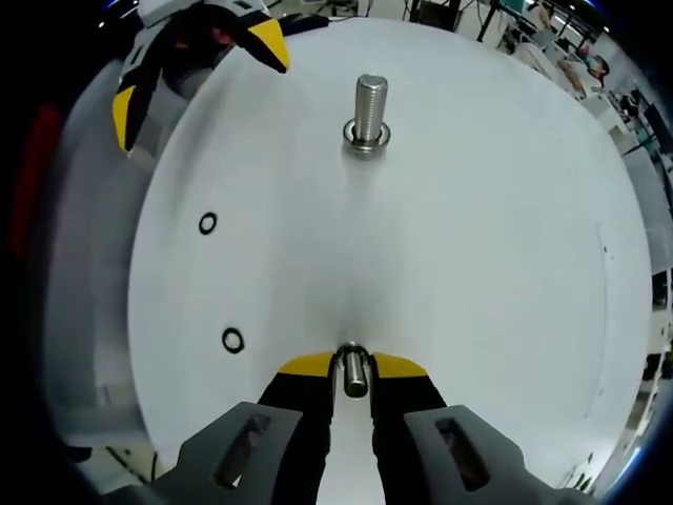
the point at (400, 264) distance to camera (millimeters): 146
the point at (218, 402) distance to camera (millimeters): 126
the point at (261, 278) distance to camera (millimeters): 145
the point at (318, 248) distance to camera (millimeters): 149
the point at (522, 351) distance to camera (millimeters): 129
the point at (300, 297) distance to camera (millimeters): 143
